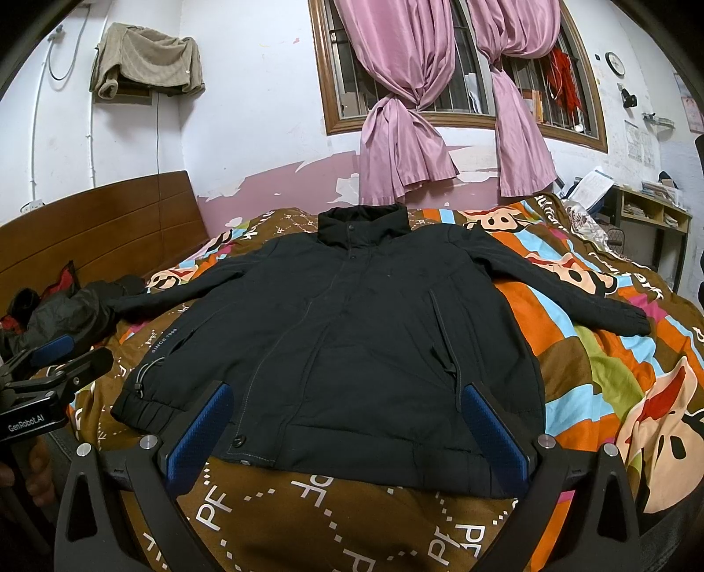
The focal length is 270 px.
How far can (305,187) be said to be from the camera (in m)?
1.33

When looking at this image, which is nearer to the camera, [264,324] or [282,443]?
[282,443]

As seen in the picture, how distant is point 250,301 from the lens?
40.3 centimetres

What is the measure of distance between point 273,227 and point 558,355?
3.441 ft

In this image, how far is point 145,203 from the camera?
3.136 ft

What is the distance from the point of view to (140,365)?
274 mm

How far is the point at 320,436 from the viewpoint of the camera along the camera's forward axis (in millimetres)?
186

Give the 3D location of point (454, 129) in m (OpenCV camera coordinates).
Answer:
(0.537, -0.900, 1.071)

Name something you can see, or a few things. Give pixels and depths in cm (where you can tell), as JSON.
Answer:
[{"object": "beige cloth", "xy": [145, 62]}, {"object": "brown patterned quilt", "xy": [352, 519], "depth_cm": 13.0}]

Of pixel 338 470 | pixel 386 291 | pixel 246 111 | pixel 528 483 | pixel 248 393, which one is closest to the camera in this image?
pixel 528 483

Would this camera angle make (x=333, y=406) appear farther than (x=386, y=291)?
No

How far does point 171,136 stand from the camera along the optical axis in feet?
3.68

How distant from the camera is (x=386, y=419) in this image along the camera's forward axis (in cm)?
19.0

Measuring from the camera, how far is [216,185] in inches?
53.66

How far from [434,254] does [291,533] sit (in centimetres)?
48.5

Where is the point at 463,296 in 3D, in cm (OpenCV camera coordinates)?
(16.1, -1.4, 35.3)

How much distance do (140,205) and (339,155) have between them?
1029mm

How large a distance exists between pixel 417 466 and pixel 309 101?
1.53 metres
